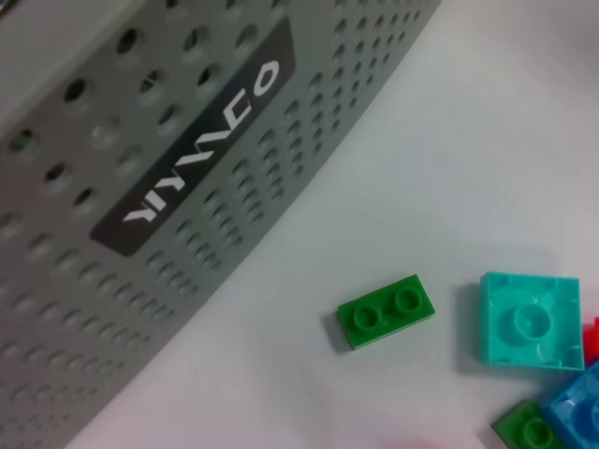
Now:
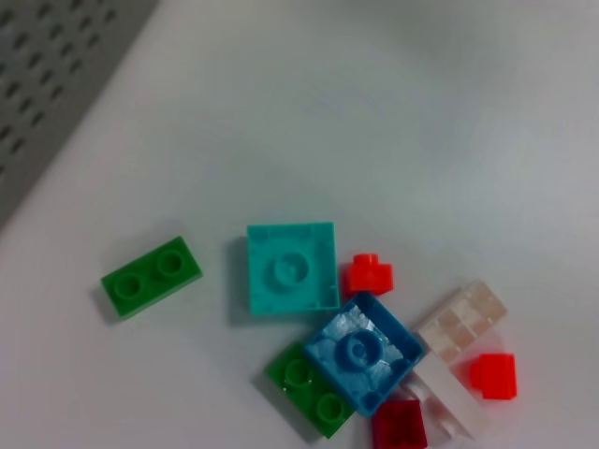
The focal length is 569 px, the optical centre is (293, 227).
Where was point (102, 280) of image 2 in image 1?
[339, 308]
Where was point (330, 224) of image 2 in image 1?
[576, 281]
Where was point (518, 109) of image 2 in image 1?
out of view
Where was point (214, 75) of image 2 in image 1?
[454, 121]
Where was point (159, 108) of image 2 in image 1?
[399, 149]
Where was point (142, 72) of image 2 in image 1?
[385, 114]
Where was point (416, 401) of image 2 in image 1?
out of view
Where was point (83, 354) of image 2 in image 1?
[312, 377]
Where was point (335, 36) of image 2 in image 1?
[579, 93]
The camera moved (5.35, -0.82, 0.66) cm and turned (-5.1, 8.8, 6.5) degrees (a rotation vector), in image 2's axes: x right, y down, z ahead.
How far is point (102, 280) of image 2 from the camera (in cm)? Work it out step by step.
In image 1: (339, 308)
Lens distortion: small
Without the rotation = (339, 308) rotated by (5.1, -8.8, -6.5) degrees = (257, 256)
Parallax in x = 257 − 102 = 155 px
Pixels from centre = 257 − 293 = -36 px
Depth = (focal length × move right − pixels from centre × move ahead) ÷ parallax = (569 × 5.35 − (-36) × 0.66) ÷ 155 = (3044.15 − (-23.76)) ÷ 155 = 3067.91 ÷ 155 = 19.8 cm
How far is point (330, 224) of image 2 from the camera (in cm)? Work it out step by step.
In image 1: (576, 281)
Lens distortion: small
Without the rotation = (576, 281) rotated by (5.1, -8.8, -6.5) degrees = (475, 203)
Parallax in x = 475 − 330 = 145 px
Pixels from centre = 475 − 293 = 182 px
Depth = (focal length × move right − pixels from centre × move ahead) ÷ parallax = (569 × 5.35 − 182 × 0.66) ÷ 145 = (3044.15 − 120.12) ÷ 145 = 2924.03 ÷ 145 = 20.2 cm
